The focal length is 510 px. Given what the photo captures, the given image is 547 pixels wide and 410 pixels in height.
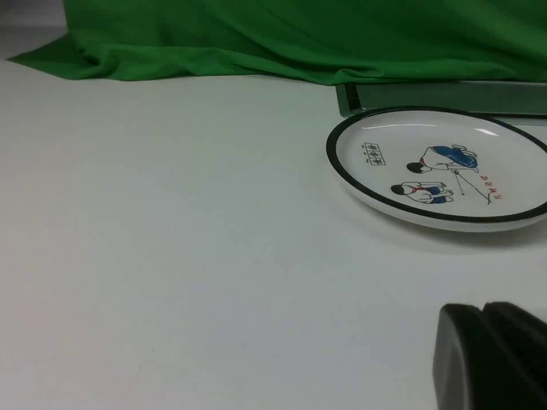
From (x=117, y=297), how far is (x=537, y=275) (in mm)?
269

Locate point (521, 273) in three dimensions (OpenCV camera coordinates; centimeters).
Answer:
(16.3, 4.5, 33.7)

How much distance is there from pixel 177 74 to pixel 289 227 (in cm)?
31.5

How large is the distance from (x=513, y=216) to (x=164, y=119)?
0.336m

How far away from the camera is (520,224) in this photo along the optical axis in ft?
1.150

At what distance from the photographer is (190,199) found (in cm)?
40.5

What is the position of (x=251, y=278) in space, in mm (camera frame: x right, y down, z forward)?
(-14, 48, 330)

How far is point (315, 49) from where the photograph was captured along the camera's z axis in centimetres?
61.0

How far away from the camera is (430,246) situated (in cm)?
35.9

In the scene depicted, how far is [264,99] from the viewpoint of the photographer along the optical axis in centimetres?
56.5

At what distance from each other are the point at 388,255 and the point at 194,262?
132mm

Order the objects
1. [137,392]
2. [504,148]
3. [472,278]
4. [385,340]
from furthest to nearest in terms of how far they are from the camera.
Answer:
[504,148] > [472,278] > [385,340] > [137,392]

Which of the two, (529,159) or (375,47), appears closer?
(529,159)

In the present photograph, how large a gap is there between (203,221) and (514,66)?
447 millimetres

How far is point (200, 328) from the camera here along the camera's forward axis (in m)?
0.296

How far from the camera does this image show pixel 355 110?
0.542 meters

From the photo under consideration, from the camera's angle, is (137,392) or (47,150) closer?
(137,392)

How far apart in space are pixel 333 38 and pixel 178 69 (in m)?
0.185

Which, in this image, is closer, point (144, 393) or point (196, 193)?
point (144, 393)

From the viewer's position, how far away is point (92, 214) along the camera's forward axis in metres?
0.386

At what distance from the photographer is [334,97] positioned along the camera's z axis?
575mm

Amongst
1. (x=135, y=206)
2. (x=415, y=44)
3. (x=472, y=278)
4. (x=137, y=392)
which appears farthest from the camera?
(x=415, y=44)

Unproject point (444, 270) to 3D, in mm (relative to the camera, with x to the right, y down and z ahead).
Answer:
(113, 43, 339)
